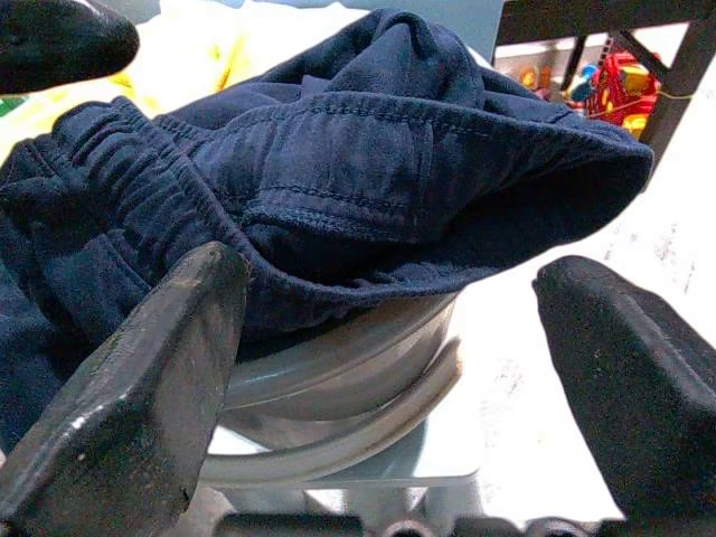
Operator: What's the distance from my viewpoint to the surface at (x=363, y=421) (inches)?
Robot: About 11.8 in.
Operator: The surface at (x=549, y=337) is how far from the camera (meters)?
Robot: About 0.101 m.
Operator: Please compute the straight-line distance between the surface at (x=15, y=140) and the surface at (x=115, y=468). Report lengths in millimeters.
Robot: About 262 mm.
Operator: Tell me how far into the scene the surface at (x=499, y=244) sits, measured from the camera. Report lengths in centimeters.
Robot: About 17.3 cm.
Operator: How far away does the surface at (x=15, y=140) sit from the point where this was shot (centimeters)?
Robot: About 24.4 cm.
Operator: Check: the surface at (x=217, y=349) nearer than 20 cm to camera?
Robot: Yes.
